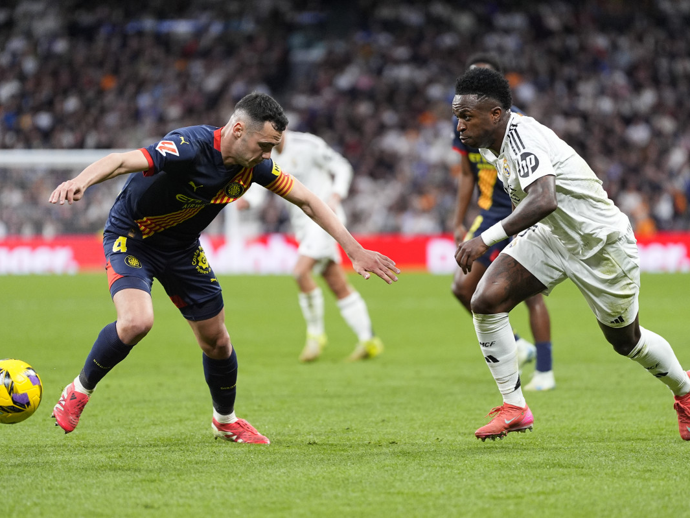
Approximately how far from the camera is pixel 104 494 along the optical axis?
26.1 ft

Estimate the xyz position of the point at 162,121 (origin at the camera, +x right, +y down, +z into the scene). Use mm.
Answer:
(-5285, -3973, 53099)

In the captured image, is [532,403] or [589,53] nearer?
[532,403]

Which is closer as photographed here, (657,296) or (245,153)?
(245,153)

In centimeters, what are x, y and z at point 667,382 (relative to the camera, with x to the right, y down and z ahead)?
(190, 73, 1082)

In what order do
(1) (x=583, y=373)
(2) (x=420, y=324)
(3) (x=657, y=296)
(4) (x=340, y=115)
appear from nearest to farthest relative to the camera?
(1) (x=583, y=373) → (2) (x=420, y=324) → (3) (x=657, y=296) → (4) (x=340, y=115)

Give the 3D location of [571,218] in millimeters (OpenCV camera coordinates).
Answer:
(1245, -221, 10092)

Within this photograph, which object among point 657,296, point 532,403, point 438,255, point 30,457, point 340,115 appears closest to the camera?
point 30,457

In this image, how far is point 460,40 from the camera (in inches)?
2139

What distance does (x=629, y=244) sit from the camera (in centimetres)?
1033

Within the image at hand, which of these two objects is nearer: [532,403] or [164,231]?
[164,231]

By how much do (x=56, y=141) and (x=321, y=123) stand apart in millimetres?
7544

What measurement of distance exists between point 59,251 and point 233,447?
3285cm

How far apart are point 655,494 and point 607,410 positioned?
197 inches

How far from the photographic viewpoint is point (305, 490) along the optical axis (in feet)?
26.7

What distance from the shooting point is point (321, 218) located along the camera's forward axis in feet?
33.9

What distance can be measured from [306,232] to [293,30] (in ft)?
129

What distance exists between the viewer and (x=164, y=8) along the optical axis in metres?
60.3

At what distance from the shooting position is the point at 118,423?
12.0 meters

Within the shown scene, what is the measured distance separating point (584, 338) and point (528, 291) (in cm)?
1210

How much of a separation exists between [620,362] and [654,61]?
33848mm

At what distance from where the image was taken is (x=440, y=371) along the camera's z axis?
17880 mm

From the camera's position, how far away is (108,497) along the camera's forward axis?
7.87m
